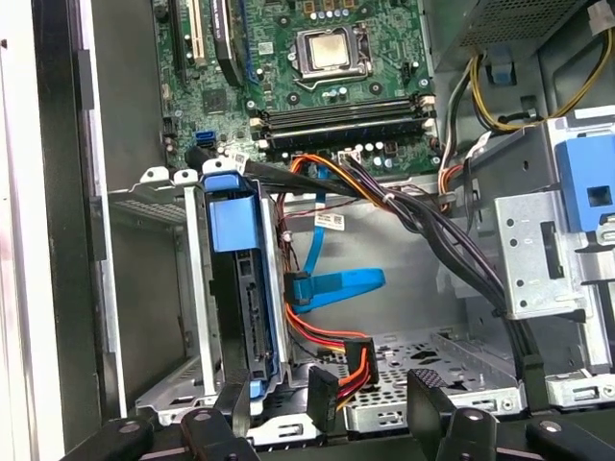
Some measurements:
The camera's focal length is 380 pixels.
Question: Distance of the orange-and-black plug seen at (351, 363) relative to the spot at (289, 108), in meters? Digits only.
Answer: 0.237

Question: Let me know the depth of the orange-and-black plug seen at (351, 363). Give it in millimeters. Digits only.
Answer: 200

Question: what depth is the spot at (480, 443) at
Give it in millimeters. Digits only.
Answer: 91

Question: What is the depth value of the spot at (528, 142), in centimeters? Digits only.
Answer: 21.1

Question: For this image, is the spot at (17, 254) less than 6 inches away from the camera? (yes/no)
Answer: no

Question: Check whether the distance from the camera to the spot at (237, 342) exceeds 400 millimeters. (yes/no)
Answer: no

